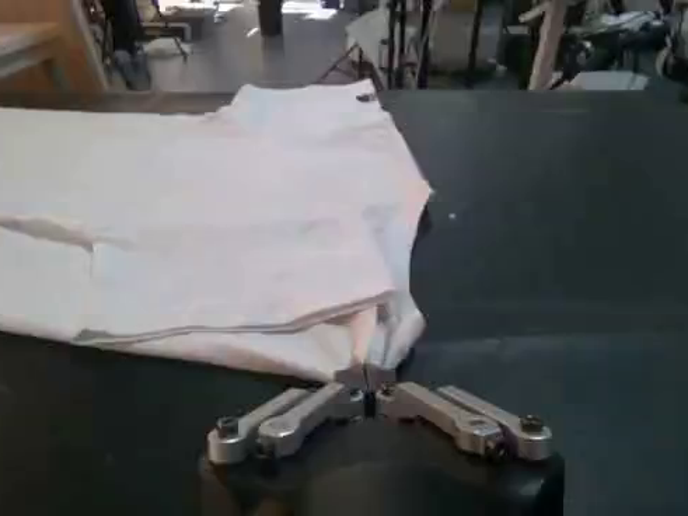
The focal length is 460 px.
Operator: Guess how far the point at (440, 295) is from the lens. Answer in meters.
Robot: 0.285 meters.
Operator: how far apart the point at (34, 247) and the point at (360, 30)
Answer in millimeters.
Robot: 3189 millimeters.
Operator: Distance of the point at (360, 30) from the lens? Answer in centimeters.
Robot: 310.7 centimeters.
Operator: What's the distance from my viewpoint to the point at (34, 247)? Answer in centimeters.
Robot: 33.0 centimeters.
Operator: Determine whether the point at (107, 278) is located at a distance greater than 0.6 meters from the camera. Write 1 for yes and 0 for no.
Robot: 0
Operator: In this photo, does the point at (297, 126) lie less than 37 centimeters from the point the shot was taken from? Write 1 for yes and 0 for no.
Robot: 0
